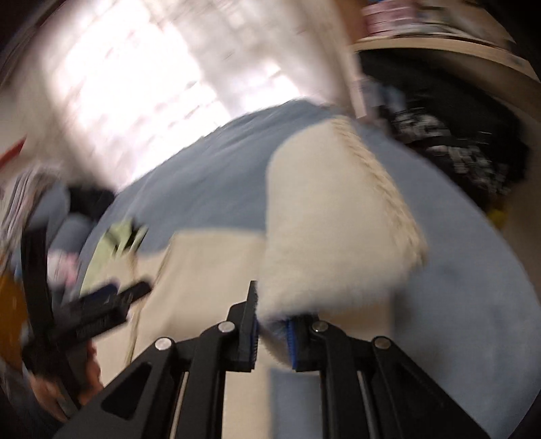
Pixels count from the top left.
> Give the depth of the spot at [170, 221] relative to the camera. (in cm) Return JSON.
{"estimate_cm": 53.0}
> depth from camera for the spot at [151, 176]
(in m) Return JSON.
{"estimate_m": 1.000}
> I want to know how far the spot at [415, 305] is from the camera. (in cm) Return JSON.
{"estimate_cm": 18.0}
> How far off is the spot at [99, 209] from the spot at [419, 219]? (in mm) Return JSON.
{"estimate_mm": 1519}
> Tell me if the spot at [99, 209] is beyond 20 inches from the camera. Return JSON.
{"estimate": true}
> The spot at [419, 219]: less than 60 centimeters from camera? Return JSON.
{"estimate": true}
